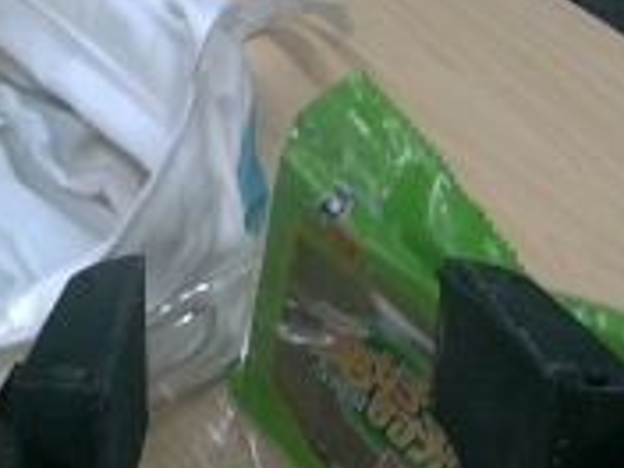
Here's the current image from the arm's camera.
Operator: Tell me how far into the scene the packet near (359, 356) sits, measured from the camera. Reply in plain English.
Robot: Roughly 21.4 cm.
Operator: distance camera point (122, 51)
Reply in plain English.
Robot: Looks like 30.9 cm.
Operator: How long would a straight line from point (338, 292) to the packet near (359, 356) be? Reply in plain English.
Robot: Straight line: 2.2 cm.
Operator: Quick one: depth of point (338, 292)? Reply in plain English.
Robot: 20.4 cm.
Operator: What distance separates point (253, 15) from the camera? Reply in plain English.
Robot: The camera is 43.3 cm from point (253, 15).
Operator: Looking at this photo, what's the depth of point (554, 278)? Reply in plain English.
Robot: Point (554, 278) sits about 36.4 cm away.
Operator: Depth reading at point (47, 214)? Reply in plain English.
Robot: It's about 32.3 cm away.
